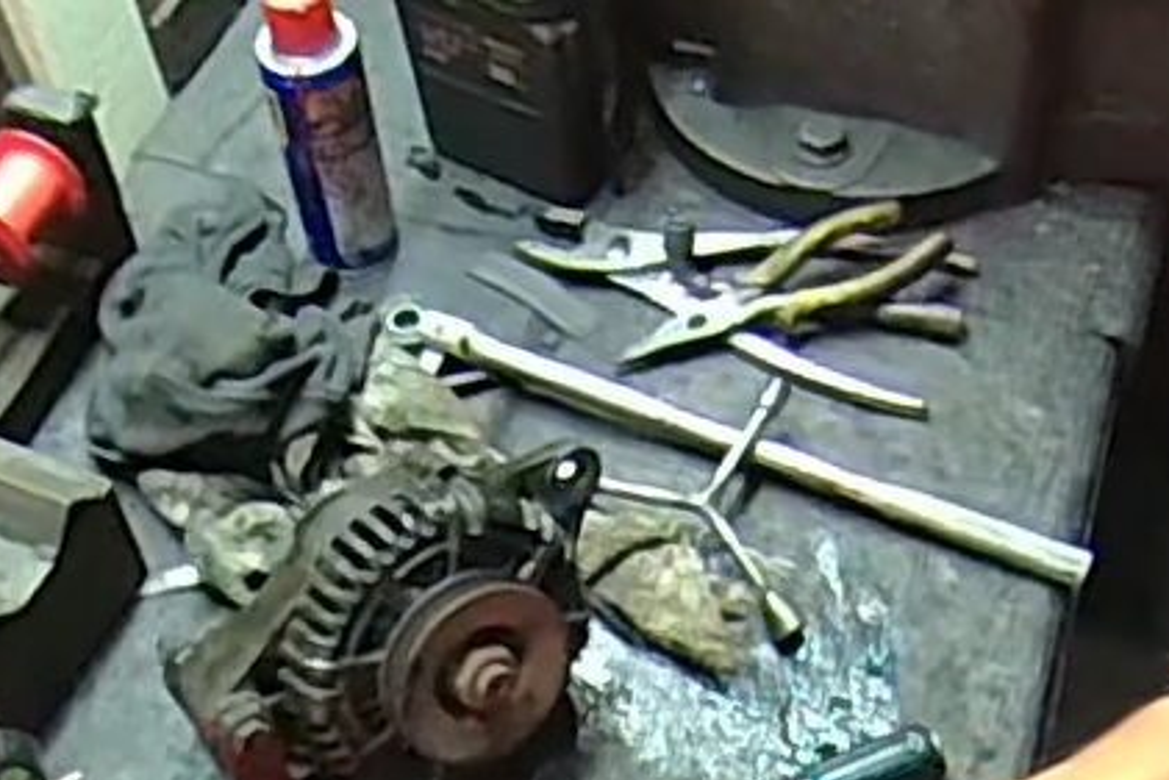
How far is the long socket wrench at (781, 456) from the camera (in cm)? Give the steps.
Edges: (388, 318), (1085, 572)
Physical size across the view: about 37.2 cm
Size in pixels = sqrt((1085 - 388)^2 + (572 - 318)^2) = 742 px
Focal length: about 1600 px
Distance = focal length * physical size / size in pixels = 1600 * 37.2 / 742 = 80.2 cm
